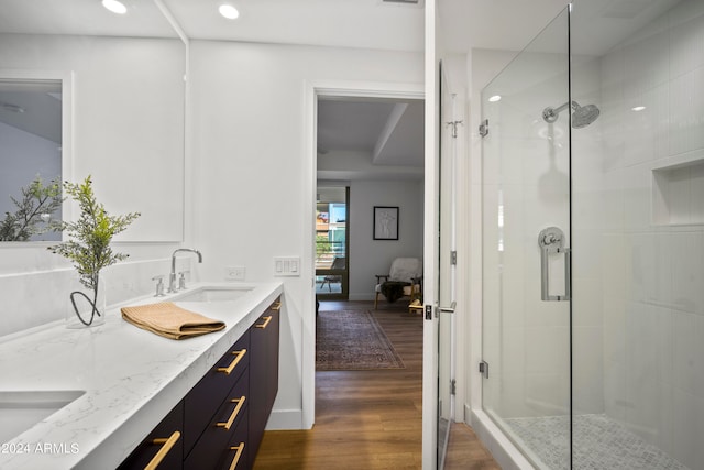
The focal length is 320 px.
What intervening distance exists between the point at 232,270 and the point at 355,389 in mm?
1389

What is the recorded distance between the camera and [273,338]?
175 centimetres

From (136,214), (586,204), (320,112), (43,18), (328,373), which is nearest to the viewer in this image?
(43,18)

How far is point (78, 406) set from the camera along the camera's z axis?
0.52 meters

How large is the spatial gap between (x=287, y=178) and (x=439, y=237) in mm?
1093

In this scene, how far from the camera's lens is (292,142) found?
203cm

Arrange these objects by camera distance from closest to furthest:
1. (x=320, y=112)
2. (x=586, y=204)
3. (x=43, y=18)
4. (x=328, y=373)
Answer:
(x=43, y=18) → (x=586, y=204) → (x=328, y=373) → (x=320, y=112)

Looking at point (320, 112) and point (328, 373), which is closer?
point (328, 373)

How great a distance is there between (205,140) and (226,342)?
150cm

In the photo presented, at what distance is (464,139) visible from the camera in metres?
2.08

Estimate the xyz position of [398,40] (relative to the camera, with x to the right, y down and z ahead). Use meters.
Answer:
(0.29, -1.21, 1.98)

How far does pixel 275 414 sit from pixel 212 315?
1.19 m

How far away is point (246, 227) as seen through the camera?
202cm

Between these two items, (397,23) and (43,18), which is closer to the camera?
(43,18)

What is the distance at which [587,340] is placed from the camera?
70.8 inches

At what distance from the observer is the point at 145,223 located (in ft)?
5.34

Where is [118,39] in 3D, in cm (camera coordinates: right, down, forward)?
(-101, -85, 138)

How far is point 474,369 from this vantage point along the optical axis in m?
2.07

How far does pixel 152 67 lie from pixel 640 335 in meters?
2.84

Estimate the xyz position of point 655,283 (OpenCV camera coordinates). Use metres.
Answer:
(1.47, 0.23, 1.54)

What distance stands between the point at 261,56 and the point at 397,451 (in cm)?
250

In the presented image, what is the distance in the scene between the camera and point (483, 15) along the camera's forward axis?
1.78 m
